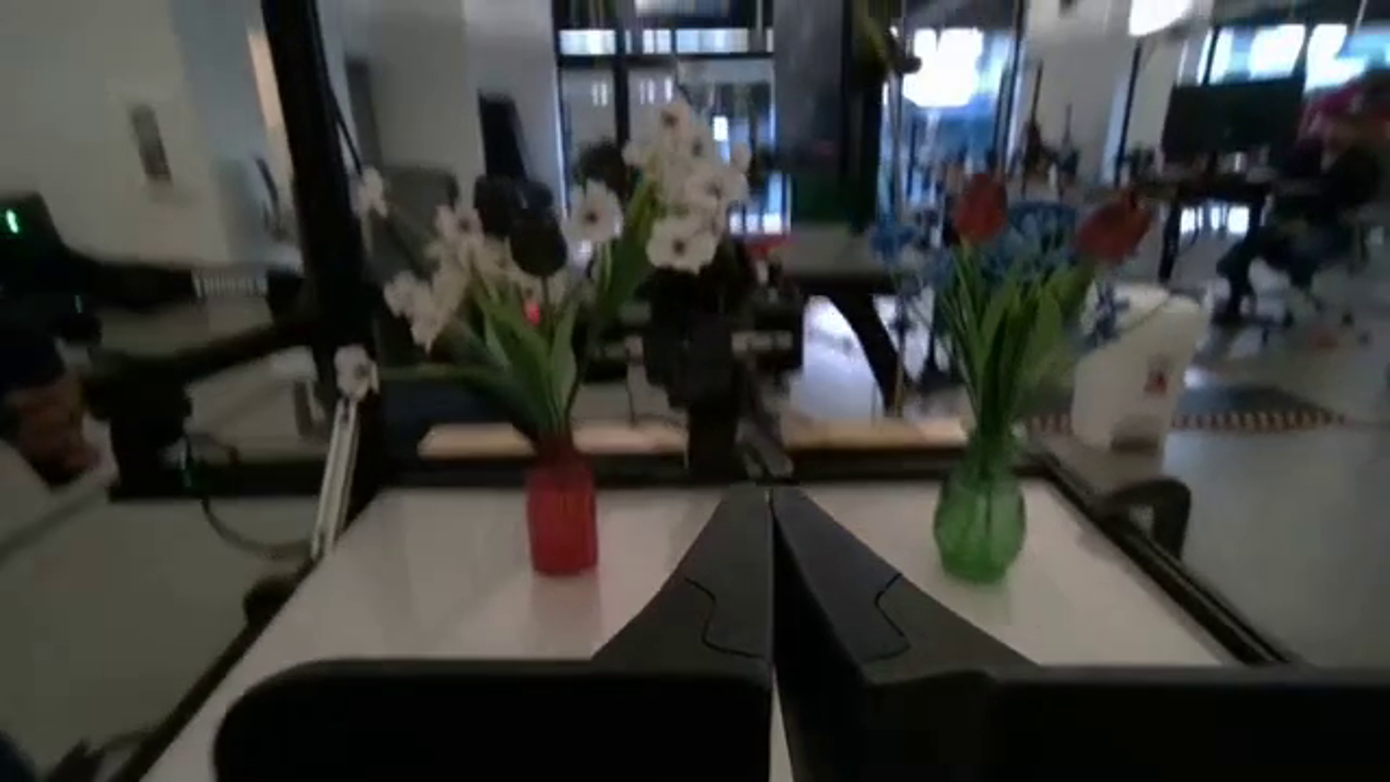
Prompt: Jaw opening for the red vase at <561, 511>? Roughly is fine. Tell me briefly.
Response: My estimate is 58 mm.

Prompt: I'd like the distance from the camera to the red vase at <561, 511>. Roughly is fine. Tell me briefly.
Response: Somewhere near 581 mm.

